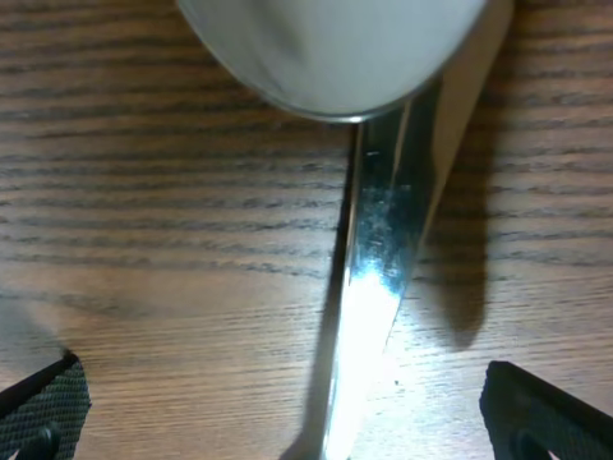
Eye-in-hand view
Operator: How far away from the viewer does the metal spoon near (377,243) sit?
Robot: 7.8 cm.
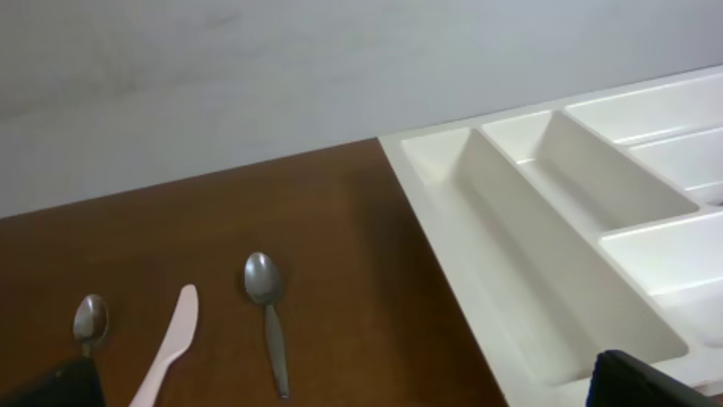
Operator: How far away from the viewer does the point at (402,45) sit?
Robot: 59.4 cm.
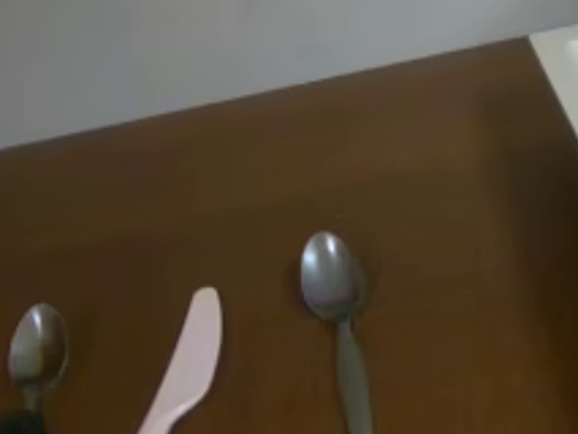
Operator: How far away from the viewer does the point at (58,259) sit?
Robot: 51.3 cm.
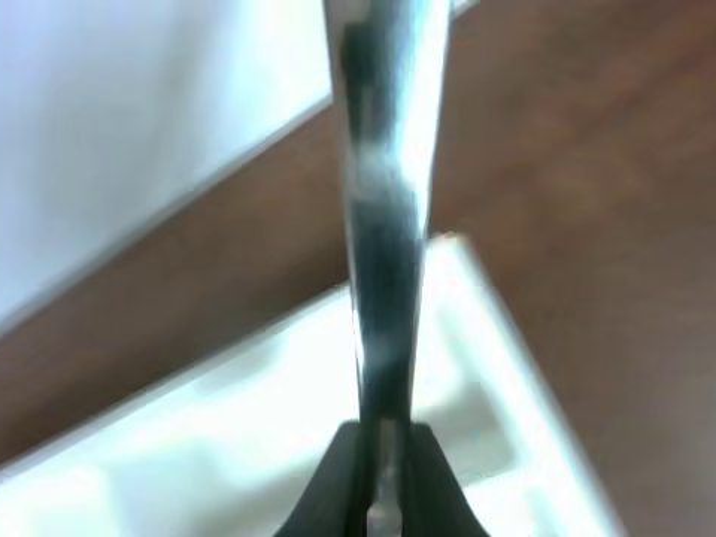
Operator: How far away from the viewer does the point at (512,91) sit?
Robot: 28.1 cm.
